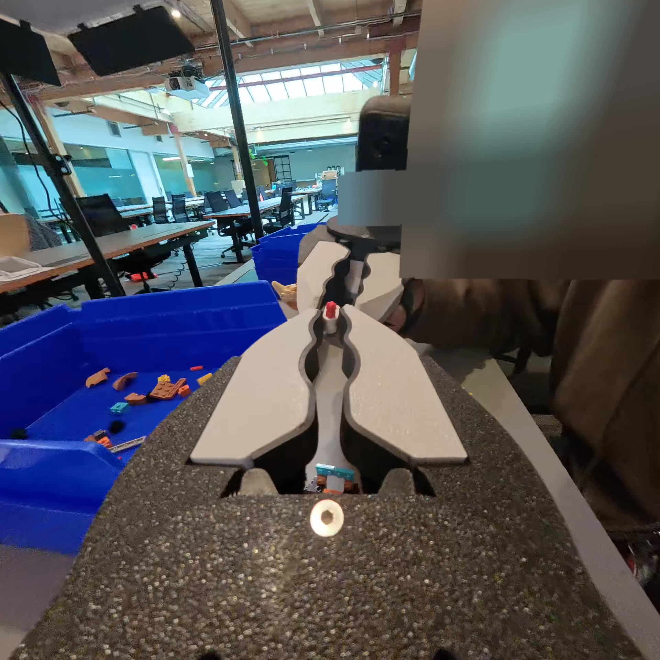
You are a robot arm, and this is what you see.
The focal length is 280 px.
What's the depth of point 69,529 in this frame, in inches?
6.8
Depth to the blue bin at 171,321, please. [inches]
13.0
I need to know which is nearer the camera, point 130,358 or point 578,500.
point 578,500
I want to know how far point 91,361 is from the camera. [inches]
14.6
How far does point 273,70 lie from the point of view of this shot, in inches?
195.2
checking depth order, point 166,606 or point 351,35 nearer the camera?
point 166,606
